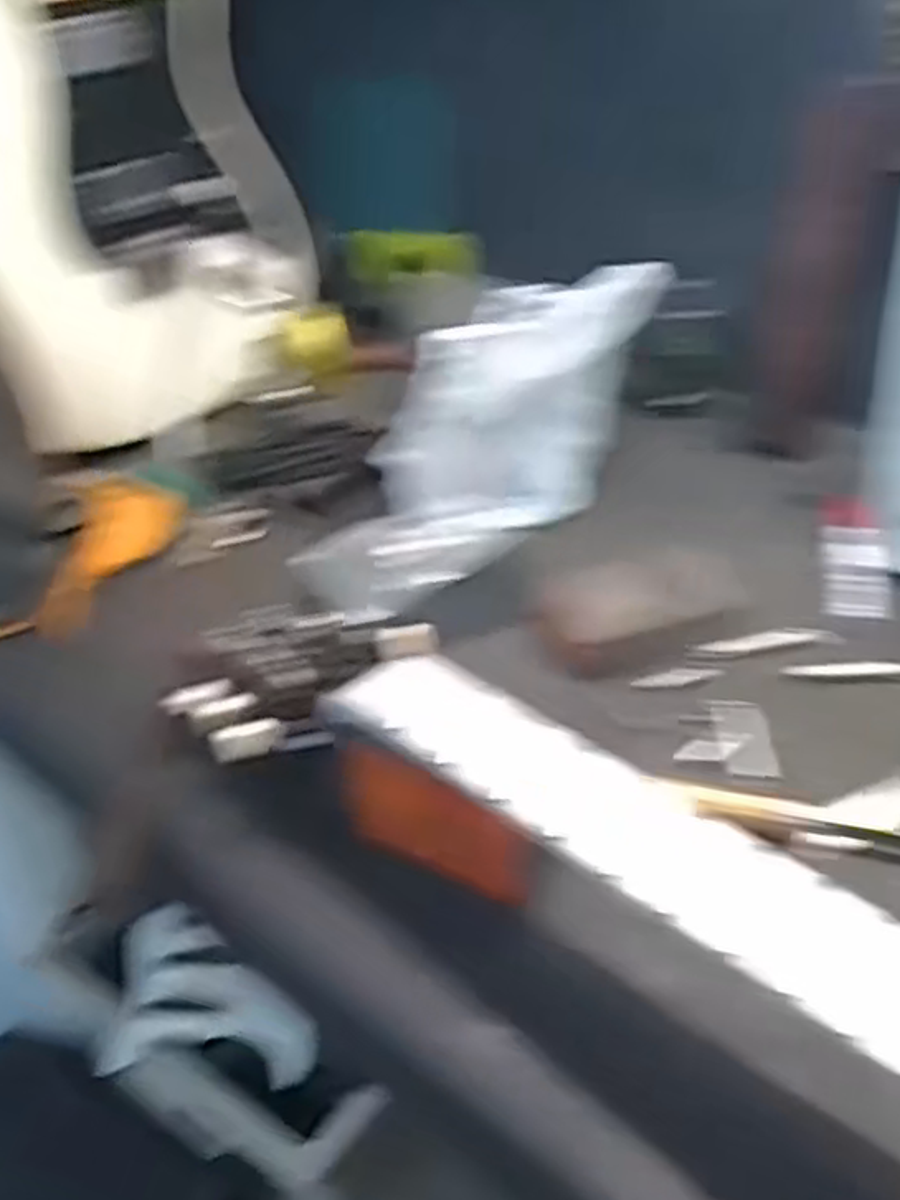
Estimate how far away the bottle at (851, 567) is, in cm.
67.4
